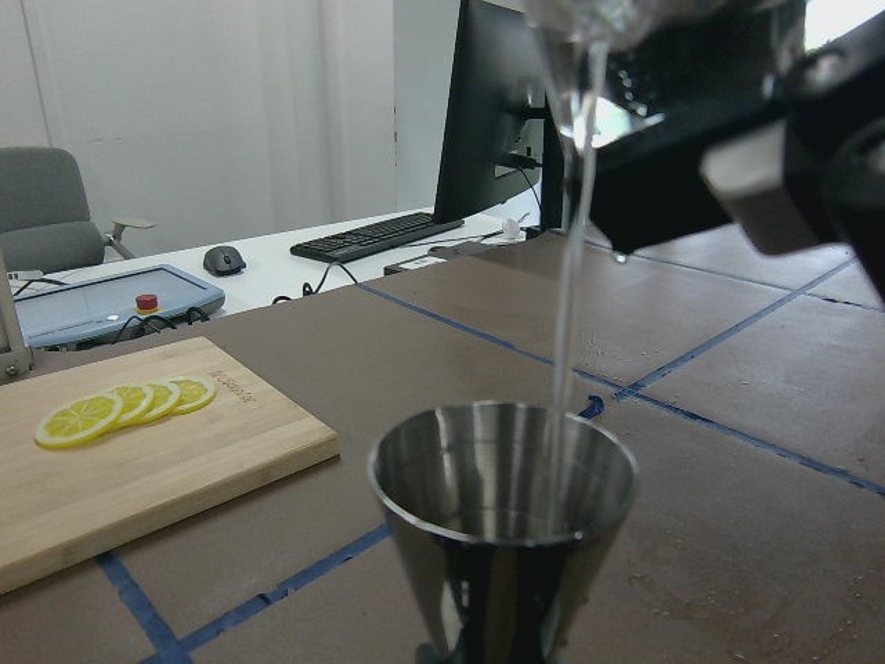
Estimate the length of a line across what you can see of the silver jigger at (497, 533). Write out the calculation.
Real span ~ 5.8 cm
Edges: (392, 533), (616, 533)
Span in the image = 616 - 392 = 224 px
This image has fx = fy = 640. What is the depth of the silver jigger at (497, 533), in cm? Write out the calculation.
Depth = focal length * real span / span in the image = 640 * 5.8 / 224 = 16.6 cm
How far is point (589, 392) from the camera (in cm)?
55.7
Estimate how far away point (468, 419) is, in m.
0.21
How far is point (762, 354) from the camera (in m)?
0.63
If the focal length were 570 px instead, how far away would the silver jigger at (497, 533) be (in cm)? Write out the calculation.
Depth = focal length * real span / span in the image = 570 * 5.8 / 224 = 14.8 cm
